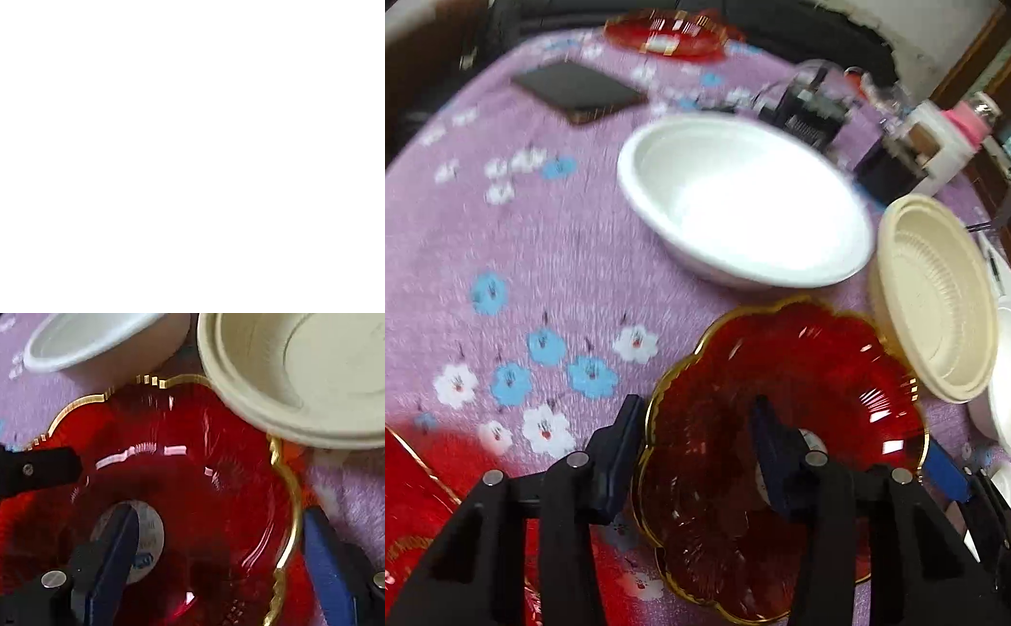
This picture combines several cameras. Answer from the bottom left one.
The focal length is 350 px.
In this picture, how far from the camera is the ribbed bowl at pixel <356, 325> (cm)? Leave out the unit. 16.5
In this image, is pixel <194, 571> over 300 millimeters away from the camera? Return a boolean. False
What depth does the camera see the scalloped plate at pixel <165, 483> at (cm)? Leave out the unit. 17.1
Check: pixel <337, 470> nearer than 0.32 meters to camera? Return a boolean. True
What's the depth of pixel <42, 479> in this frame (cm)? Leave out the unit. 14.8
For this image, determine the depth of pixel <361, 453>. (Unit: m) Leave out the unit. 0.141
